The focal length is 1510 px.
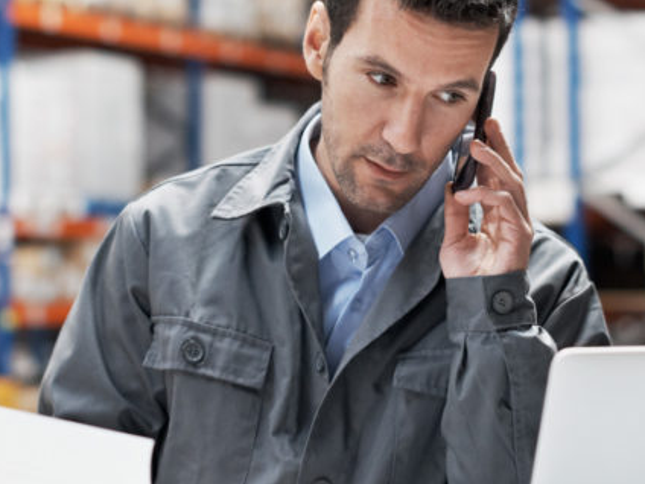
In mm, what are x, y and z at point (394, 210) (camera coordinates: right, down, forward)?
(88, -38, 1844)

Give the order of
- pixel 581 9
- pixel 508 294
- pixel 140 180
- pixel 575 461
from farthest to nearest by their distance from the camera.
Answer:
pixel 140 180
pixel 581 9
pixel 508 294
pixel 575 461

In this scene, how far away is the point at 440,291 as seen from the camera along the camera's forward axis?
5.93ft

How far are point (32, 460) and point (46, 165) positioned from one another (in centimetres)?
556

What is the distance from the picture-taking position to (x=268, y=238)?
1.85 metres

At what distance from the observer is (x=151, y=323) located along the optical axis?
182 cm

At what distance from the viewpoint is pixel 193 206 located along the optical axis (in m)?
1.87

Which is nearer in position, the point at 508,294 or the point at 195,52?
the point at 508,294

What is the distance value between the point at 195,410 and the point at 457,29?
533 mm

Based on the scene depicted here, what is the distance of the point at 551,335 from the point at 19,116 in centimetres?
518

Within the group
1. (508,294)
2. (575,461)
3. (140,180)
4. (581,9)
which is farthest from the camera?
(140,180)

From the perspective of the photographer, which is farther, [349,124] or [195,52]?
[195,52]

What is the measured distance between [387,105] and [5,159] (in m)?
4.88

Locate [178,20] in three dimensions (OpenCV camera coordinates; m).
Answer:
(-0.70, -1.08, 7.31)

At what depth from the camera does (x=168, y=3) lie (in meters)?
7.26

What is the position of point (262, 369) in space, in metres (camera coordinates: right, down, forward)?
(-0.07, 0.15, 1.76)

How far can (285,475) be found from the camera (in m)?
1.74

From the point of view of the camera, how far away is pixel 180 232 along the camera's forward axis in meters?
1.84

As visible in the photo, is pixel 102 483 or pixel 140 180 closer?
pixel 102 483

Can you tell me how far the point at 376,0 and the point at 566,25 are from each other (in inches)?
171

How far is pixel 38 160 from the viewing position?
6.72m

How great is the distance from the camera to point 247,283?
5.95 ft

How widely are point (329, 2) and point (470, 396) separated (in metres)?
0.51
